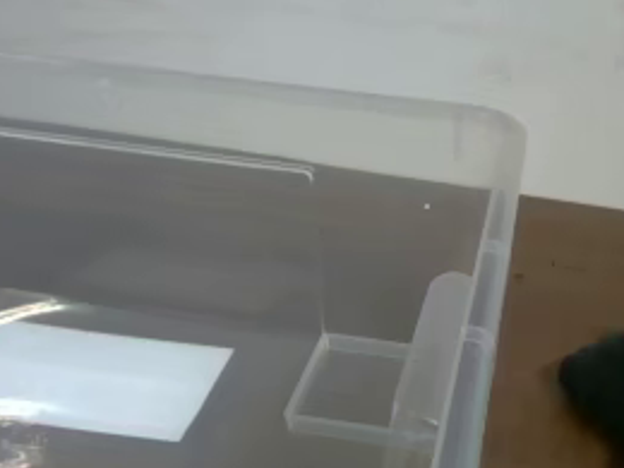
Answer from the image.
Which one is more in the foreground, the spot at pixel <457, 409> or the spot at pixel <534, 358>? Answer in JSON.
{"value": "spot at pixel <457, 409>"}

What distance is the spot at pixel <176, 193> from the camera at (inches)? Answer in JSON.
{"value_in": 16.0}

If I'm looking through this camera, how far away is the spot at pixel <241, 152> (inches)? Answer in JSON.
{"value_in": 15.3}

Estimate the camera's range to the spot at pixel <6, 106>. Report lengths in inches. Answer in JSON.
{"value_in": 16.4}

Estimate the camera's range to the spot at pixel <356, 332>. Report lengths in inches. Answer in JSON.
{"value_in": 16.2}

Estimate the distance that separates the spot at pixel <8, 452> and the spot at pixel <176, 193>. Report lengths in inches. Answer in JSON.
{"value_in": 5.5}

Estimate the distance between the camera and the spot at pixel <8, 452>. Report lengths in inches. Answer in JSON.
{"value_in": 13.8}

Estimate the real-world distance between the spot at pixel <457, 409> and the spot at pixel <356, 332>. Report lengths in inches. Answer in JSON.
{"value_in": 8.5}

